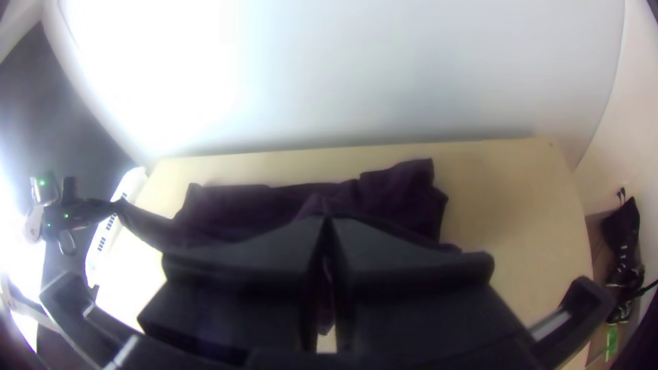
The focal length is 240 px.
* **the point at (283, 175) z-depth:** 0.475 meters
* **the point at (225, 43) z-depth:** 0.456 meters
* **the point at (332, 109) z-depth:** 0.555 meters
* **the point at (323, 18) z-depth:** 0.383 meters
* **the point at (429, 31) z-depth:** 0.356 meters
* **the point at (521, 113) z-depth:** 0.415 meters
